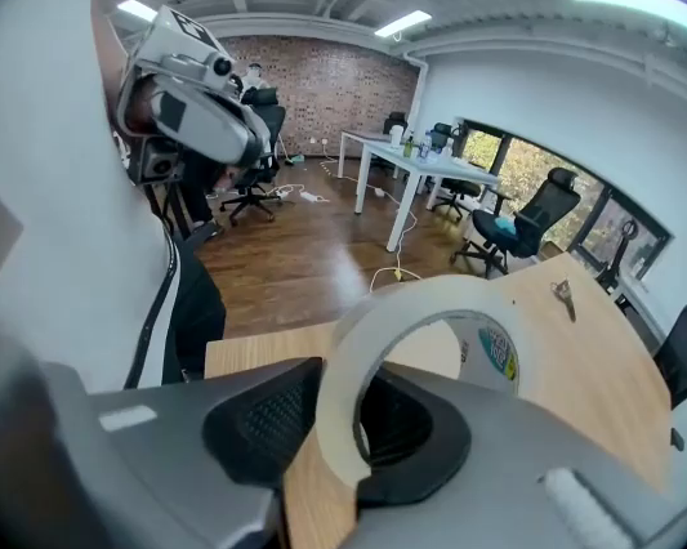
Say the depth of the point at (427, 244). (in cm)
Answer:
~178 cm
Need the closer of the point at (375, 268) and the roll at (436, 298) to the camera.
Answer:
the roll at (436, 298)
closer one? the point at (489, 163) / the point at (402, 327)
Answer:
the point at (402, 327)
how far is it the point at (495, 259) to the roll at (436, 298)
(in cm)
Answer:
~192 cm
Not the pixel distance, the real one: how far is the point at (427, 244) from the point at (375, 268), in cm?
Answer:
~71 cm
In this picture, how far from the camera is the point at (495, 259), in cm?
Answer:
~148 cm
